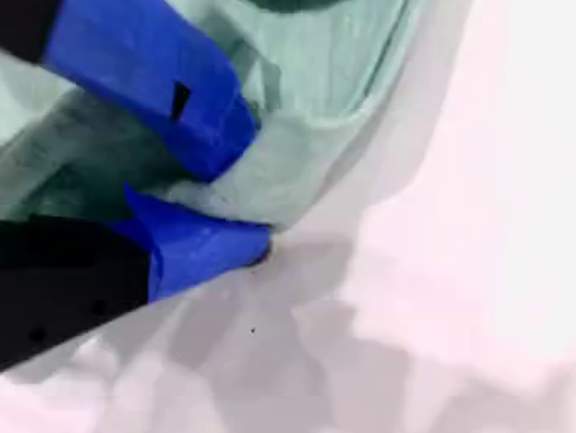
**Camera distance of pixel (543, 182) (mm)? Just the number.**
105

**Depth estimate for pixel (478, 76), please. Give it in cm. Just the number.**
11.2

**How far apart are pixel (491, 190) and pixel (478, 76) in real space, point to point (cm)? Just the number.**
2.2

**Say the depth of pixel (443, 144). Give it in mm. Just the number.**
116

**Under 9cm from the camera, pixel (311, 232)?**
No

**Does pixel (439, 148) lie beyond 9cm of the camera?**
Yes

